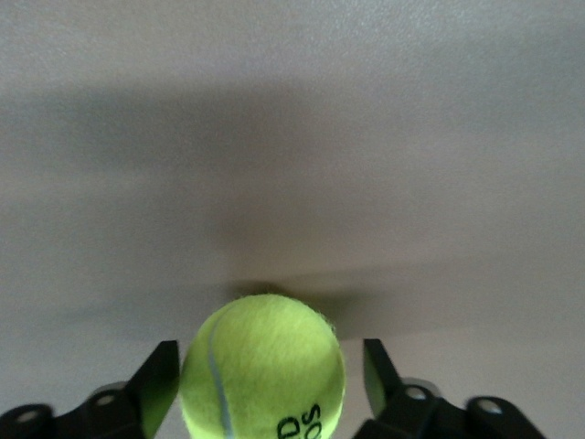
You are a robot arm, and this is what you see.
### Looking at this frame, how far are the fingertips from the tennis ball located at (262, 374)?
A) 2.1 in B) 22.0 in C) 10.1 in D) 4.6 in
A

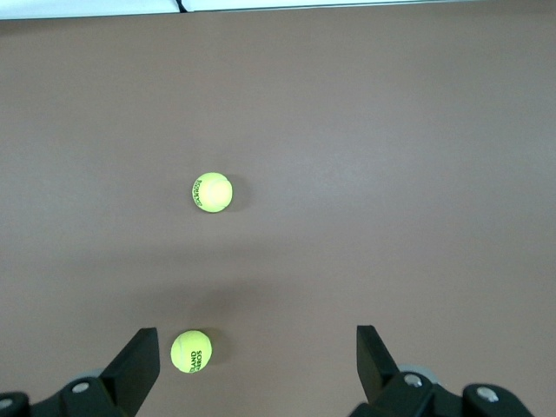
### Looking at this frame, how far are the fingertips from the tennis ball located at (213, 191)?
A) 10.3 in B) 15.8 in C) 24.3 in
B

